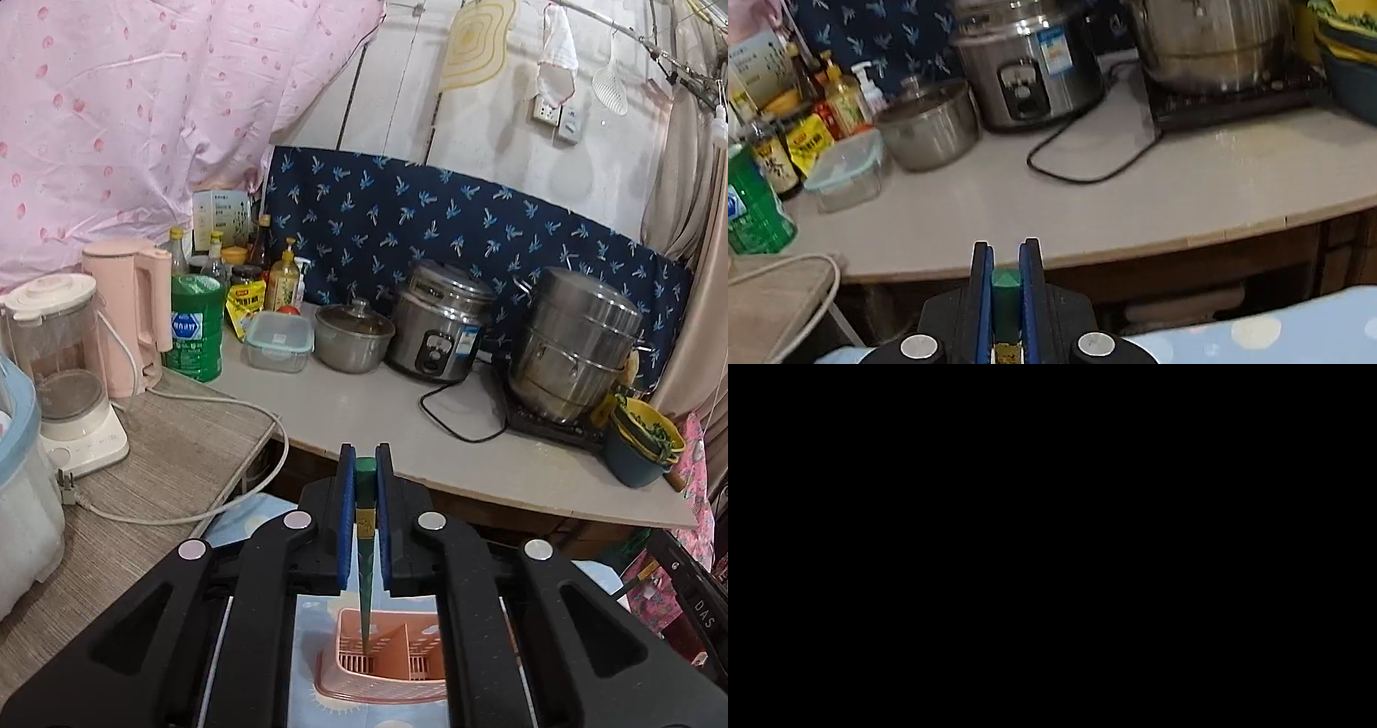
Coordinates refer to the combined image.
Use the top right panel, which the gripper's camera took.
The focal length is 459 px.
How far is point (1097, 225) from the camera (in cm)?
52.7
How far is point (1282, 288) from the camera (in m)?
0.69
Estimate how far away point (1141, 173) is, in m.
0.59
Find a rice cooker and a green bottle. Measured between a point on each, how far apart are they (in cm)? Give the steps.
Rice cooker: pixel (1026, 47), depth ≈ 72.2 cm
Green bottle: pixel (742, 197), depth ≈ 64.3 cm
Offset across the image ≈ 51.4 cm
Depth offset = 72.2 - 64.3 = 7.9 cm
Distance = √(offset across the image² + depth offset²) = √(51.4² + 7.9²) = 52.0 cm
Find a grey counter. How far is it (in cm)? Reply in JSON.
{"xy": [1152, 195], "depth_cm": 54.1}
